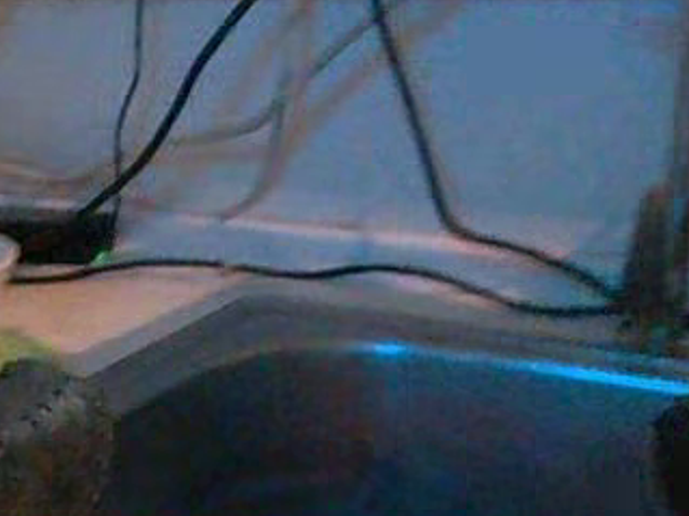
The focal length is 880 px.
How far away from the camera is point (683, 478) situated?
0.10 m

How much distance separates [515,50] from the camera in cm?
51.5

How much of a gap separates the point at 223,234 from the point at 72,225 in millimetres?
113

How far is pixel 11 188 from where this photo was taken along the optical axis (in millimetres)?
702

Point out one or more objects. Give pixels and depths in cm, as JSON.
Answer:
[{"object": "faucet", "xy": [670, 229], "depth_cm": 46.2}]

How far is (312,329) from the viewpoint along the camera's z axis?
20.65 inches

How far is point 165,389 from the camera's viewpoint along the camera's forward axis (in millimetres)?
446

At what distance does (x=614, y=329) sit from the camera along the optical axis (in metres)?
0.51

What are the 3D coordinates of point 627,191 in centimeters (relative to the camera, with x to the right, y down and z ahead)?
(16.5, -3.8, 51.6)

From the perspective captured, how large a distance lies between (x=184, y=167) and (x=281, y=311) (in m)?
0.15

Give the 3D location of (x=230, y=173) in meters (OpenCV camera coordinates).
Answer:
(-0.082, -0.059, 0.626)

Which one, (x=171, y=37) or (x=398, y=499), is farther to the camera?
(x=171, y=37)

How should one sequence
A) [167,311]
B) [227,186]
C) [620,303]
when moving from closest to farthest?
[620,303]
[167,311]
[227,186]

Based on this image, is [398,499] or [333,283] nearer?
[398,499]

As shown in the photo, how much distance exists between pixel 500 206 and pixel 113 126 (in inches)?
11.51

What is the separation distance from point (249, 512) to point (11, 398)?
43.1 cm

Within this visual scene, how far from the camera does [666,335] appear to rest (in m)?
0.48

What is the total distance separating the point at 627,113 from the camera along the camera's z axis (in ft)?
1.65
